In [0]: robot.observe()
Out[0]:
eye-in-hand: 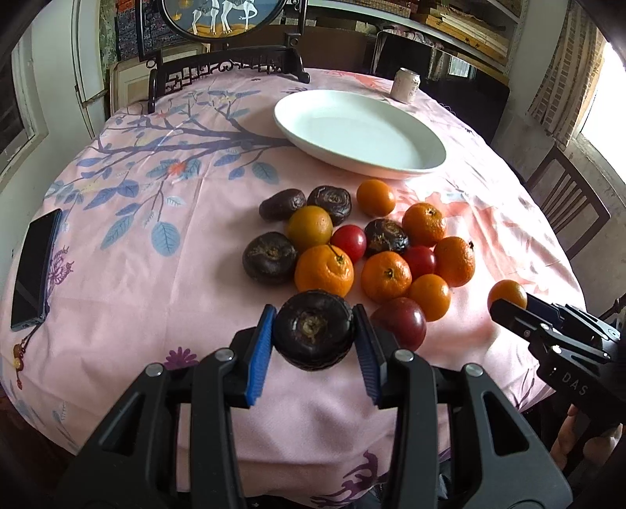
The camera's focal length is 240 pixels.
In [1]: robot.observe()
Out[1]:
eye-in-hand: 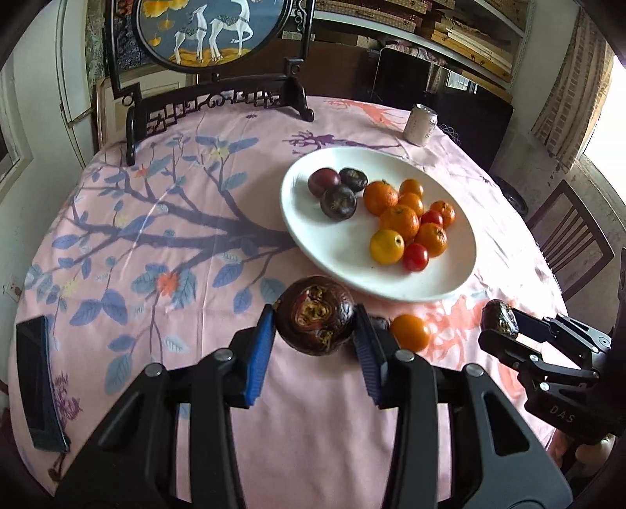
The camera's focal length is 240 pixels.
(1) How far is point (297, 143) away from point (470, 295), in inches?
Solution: 14.0 inches
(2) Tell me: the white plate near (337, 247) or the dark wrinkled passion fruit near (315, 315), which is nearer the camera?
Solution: the dark wrinkled passion fruit
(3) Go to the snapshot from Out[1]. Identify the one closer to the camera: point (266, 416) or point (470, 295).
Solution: point (266, 416)
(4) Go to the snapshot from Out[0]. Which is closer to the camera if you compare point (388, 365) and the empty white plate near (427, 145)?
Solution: point (388, 365)
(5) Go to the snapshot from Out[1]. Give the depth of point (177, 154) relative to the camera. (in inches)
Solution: 13.3 inches
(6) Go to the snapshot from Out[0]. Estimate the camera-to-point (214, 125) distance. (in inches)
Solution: 12.4 inches
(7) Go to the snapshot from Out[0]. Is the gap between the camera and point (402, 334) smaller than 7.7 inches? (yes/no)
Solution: yes
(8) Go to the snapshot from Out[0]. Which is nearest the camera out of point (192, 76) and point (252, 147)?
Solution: point (252, 147)
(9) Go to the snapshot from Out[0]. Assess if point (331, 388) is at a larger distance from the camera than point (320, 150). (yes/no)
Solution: no
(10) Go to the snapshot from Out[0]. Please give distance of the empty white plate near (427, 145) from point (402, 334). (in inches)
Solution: 12.3 inches
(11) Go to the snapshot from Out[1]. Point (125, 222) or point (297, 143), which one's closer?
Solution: point (125, 222)
